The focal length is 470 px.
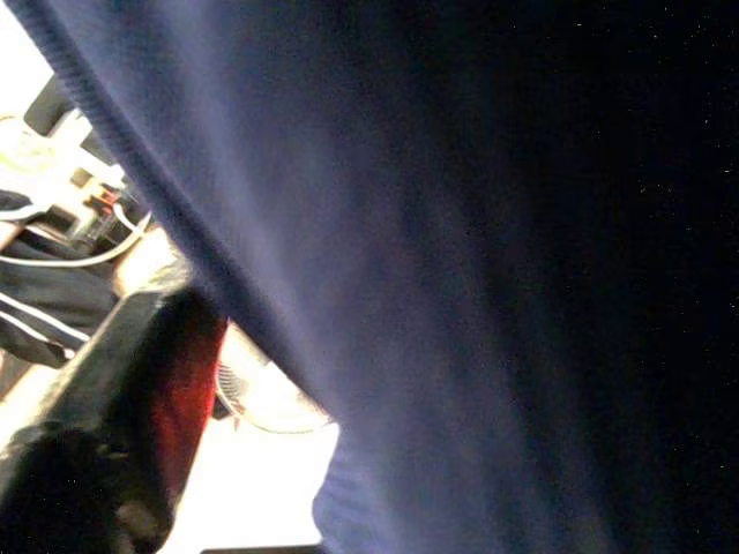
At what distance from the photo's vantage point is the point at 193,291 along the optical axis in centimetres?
7.2

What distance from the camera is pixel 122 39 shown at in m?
0.06

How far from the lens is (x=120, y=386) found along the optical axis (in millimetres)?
60

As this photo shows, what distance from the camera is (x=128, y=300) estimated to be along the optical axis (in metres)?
0.07
